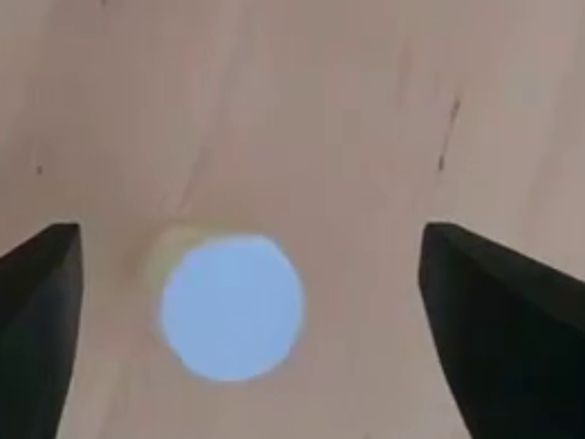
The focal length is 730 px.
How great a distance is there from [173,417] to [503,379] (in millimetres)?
120

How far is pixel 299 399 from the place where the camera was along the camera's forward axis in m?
0.203

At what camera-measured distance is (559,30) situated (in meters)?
0.221

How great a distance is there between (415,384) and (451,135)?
0.230 ft

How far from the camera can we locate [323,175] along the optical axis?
0.202m

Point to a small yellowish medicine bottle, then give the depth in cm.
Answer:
(234, 305), 13.1 cm

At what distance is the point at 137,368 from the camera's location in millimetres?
189

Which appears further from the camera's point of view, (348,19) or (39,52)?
(348,19)

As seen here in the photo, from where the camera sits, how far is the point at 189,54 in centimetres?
18.9

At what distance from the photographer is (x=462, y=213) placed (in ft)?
0.705

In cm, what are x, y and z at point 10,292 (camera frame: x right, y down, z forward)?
(-3.3, 0.9, 8.2)

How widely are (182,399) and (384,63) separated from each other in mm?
106

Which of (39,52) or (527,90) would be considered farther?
(527,90)

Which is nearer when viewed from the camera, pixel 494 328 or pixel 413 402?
pixel 494 328

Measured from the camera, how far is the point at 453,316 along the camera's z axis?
103 mm

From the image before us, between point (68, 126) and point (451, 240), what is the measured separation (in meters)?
0.110

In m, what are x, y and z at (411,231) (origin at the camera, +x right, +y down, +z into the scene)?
(0.032, 0.003, 0.210)

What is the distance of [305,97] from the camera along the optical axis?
0.653 ft
